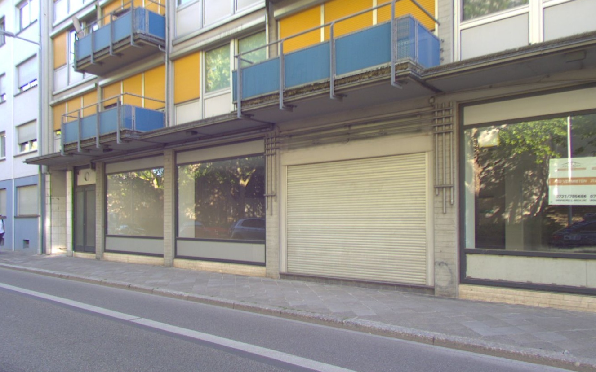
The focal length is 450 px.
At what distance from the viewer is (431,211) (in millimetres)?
8379

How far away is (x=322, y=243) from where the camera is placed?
976 cm

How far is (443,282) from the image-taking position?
8117mm

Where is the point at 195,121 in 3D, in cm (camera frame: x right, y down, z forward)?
(-287, -176, 1249)

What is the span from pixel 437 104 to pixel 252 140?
4532 mm

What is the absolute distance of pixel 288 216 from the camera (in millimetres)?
10348

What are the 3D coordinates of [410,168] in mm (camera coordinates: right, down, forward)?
(2091, -306, 8692)

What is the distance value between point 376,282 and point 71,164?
13.0 meters

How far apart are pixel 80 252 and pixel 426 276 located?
13.0 metres

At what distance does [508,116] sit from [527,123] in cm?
40

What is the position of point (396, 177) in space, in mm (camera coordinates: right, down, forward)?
(1867, -139, 8846)

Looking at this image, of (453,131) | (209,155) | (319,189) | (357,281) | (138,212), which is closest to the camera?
(453,131)

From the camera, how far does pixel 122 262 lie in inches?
565

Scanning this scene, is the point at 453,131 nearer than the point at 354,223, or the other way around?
the point at 453,131

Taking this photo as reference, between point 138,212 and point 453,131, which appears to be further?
point 138,212

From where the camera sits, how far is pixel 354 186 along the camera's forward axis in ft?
30.8

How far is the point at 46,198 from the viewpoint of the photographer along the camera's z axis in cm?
1771

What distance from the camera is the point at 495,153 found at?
501 inches

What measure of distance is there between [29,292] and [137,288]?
7.71 ft

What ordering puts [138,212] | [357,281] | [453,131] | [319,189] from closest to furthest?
1. [453,131]
2. [357,281]
3. [319,189]
4. [138,212]

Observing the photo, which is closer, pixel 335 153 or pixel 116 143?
pixel 335 153

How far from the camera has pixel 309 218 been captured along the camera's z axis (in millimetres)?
10039

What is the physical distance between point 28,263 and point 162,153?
22.8ft
